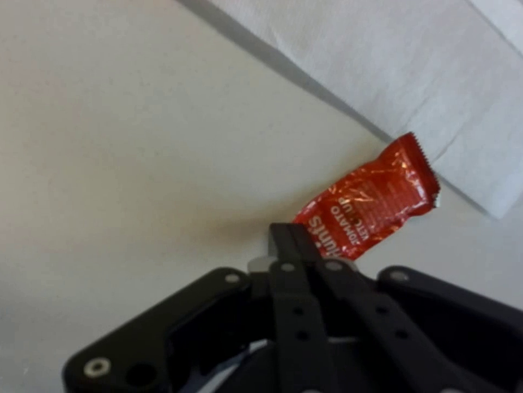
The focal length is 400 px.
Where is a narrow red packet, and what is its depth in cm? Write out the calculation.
Pixel: (388, 191)
Edges: (350, 173), (392, 232)
Apparent size = √((392 - 350)² + (232 - 173)²) = 72 px
Actual size ≈ 3.2 cm
Distance from the camera = focal length · actual size / apparent size = 400 · 3.2 / 72 = 17.8 cm
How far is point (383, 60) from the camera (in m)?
0.16
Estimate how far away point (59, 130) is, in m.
0.15
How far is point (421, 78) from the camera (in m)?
0.16
